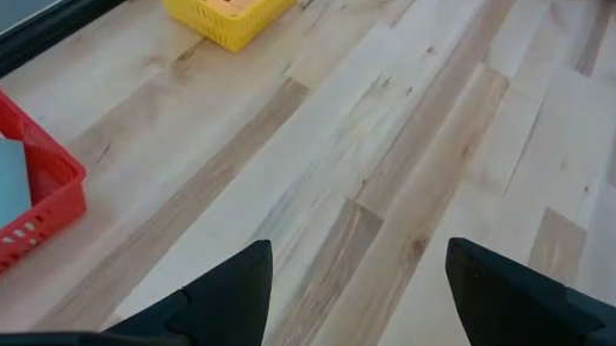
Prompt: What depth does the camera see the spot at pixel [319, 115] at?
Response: 39.3 centimetres

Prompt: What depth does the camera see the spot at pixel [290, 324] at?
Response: 29.0 centimetres

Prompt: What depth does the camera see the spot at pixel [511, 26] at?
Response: 51.5 centimetres

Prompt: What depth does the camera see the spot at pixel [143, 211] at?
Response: 32.0 centimetres

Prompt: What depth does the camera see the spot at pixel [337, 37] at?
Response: 45.5 centimetres

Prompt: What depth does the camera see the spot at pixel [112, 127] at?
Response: 35.3 centimetres

